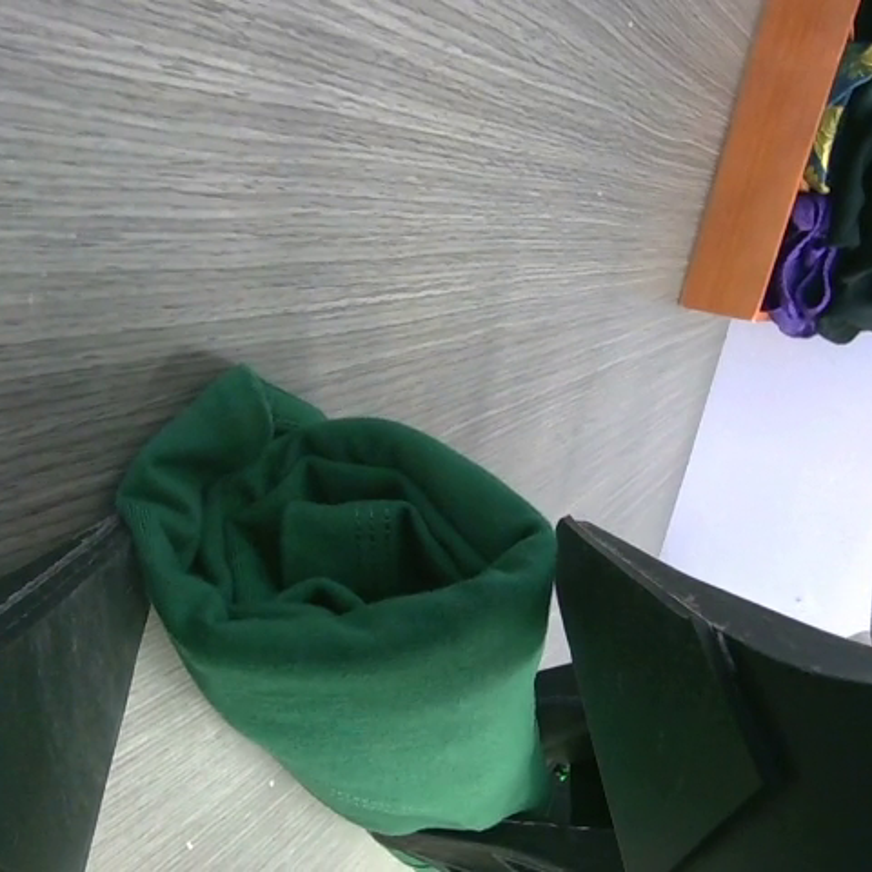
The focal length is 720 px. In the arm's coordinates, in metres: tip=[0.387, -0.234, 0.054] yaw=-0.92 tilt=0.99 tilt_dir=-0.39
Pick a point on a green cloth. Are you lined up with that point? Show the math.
Green cloth: at (349, 582)
Spot straight below the gripper: (352, 527)
Offset right in the image ≈ -0.005 m
Offset up in the image ≈ -0.010 m
Image right, in the arm's axes = (cos(yaw), sin(yaw)) = (cos(-0.92), sin(-0.92)) = (0.606, -0.796)
Image up, in the arm's axes = (-sin(yaw), cos(yaw)) = (0.796, 0.606)
Move = offset right · image right + offset up · image up = -0.005 · (0.606, -0.796) + (-0.010) · (0.796, 0.606) = (-0.011, -0.002) m
Target = tip + move = (0.387, -0.234) + (-0.011, -0.002) = (0.376, -0.236) m
Length of the move = √((-0.011)² + (-0.002)²) = 0.011 m
Lined up (within 0.02 m)? 0.011 < 0.02, so yes
